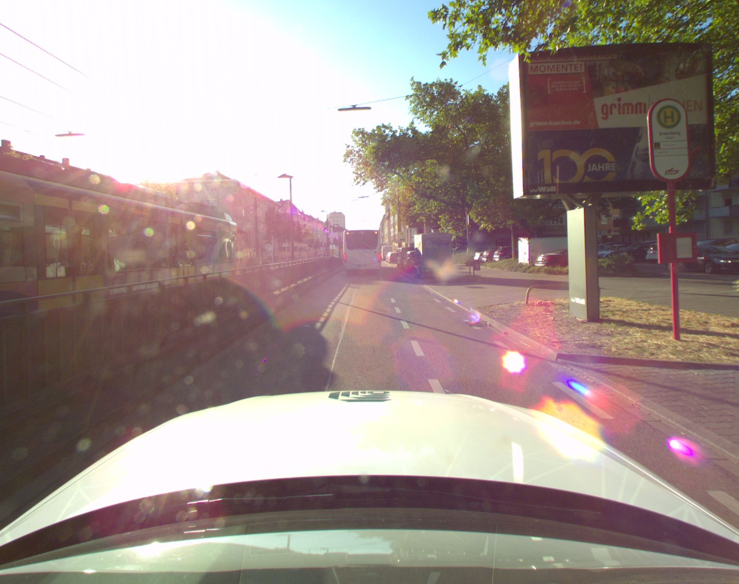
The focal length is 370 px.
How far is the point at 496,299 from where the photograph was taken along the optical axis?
37.5ft

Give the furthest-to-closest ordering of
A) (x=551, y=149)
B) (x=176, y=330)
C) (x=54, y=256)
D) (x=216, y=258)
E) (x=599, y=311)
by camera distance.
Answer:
(x=216, y=258) → (x=599, y=311) → (x=551, y=149) → (x=54, y=256) → (x=176, y=330)

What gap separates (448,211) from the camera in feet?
117

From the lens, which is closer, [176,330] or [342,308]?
[176,330]

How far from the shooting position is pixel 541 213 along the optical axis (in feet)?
179

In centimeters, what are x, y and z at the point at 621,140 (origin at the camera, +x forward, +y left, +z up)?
(731, -499, 297)

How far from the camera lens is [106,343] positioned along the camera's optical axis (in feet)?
13.6

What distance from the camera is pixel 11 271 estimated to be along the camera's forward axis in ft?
18.2

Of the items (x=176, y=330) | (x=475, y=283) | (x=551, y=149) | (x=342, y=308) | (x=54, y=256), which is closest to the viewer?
(x=176, y=330)

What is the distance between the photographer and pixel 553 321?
299 inches

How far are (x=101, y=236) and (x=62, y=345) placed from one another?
200 inches

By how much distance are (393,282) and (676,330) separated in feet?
43.5

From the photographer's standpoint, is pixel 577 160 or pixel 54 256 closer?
pixel 54 256

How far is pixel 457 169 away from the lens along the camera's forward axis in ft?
114

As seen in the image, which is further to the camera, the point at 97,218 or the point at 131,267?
the point at 131,267

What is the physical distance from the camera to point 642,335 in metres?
6.08

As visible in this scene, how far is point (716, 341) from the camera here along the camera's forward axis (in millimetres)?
5435

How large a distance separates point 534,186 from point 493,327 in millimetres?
2874

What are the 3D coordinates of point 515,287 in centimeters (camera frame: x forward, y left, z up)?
(1479, -562, 23)

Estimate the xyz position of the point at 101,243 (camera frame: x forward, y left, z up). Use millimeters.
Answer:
(7499, 5617, 1010)

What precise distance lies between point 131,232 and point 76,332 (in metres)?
5.82

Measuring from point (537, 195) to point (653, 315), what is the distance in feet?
11.1

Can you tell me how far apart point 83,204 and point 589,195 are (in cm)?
1019
